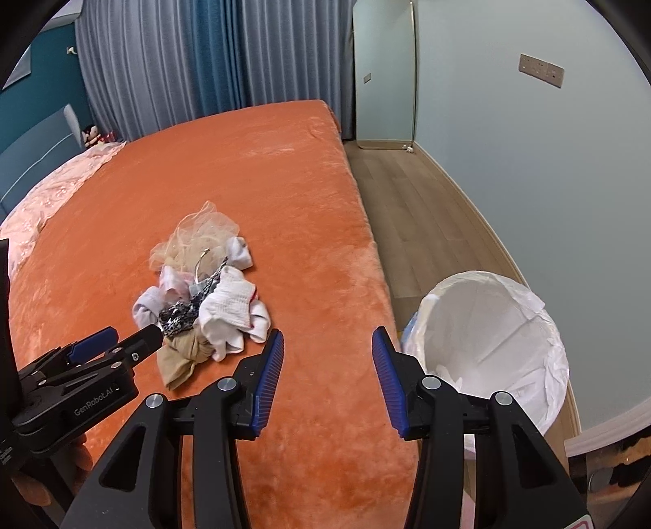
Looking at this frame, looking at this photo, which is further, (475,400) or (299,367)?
(299,367)

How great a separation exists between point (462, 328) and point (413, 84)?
1994 millimetres

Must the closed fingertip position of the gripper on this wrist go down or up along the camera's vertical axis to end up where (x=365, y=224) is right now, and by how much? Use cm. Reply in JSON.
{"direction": "up", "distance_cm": 13.0}

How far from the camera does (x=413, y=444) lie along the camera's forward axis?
21.8 centimetres

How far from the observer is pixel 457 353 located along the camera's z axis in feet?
1.41

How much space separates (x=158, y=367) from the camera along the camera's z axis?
0.888 feet

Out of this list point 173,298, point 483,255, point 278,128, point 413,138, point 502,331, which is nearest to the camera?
point 173,298

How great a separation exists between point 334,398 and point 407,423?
20.6cm

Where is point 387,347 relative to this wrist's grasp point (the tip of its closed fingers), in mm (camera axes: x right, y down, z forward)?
(26, -4, -23)

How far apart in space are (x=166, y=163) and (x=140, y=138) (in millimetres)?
1528

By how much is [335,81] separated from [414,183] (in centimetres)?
97.6

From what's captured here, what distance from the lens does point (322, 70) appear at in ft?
4.61

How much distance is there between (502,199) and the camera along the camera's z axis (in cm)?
95.8

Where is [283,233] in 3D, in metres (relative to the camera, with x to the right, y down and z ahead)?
(-0.075, -0.069, 0.429)

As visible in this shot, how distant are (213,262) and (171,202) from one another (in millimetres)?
359

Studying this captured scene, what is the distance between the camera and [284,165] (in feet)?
2.00

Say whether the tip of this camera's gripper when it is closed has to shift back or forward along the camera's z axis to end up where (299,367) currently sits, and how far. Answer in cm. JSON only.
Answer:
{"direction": "forward", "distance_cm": 14.8}

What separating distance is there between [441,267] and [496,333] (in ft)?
2.29

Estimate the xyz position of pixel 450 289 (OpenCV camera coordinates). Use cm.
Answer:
(16.6, 2.2, 31.3)

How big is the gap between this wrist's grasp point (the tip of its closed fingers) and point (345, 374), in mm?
163

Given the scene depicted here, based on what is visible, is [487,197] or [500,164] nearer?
[500,164]

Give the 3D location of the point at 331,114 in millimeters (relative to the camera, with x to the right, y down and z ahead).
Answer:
(22, -775, 1058)

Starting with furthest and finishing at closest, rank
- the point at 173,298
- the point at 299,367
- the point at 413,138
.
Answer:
the point at 413,138 > the point at 173,298 > the point at 299,367

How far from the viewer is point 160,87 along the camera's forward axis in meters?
1.26

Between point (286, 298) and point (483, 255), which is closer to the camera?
point (286, 298)

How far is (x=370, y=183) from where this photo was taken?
4.804ft

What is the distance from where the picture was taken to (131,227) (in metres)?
0.49
